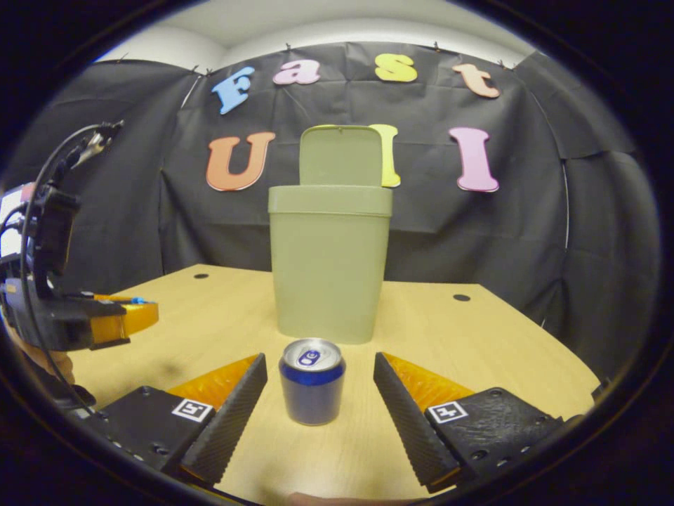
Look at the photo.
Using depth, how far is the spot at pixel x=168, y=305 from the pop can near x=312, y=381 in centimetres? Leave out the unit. 49.6
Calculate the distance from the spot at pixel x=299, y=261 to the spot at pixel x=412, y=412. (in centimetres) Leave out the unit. 30.1
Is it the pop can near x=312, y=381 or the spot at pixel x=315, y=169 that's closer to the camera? pop can near x=312, y=381
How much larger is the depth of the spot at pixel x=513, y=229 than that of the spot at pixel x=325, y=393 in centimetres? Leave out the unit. 47.6
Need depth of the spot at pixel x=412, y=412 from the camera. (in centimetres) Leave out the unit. 6.9
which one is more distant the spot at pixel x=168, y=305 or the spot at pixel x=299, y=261 spot at pixel x=168, y=305
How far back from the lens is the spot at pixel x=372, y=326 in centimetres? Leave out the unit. 37.8
